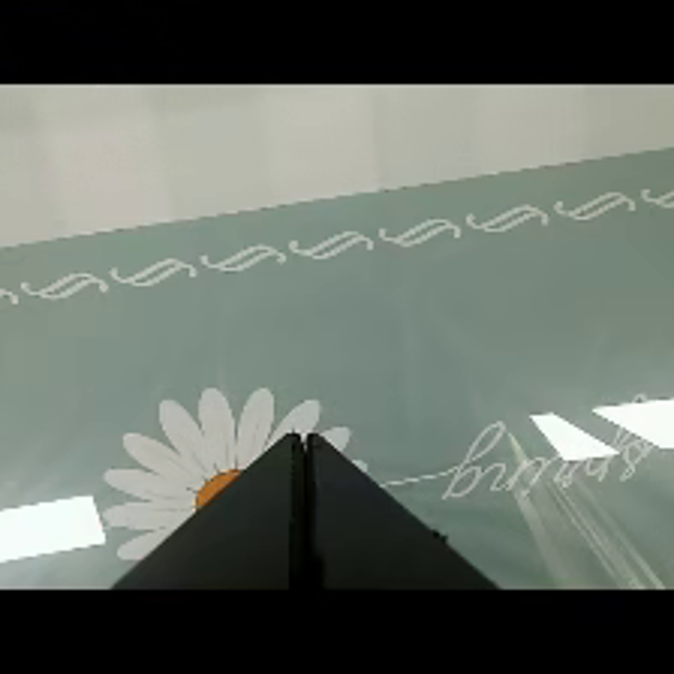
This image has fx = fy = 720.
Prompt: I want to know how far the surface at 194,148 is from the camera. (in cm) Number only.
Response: 26.6

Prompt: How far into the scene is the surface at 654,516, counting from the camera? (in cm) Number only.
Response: 35.2

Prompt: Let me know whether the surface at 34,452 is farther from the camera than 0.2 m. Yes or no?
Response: yes

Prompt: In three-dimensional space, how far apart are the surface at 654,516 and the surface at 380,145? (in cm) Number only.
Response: 22.7

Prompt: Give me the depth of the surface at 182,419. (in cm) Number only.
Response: 31.0

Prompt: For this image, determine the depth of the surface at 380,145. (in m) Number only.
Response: 0.271

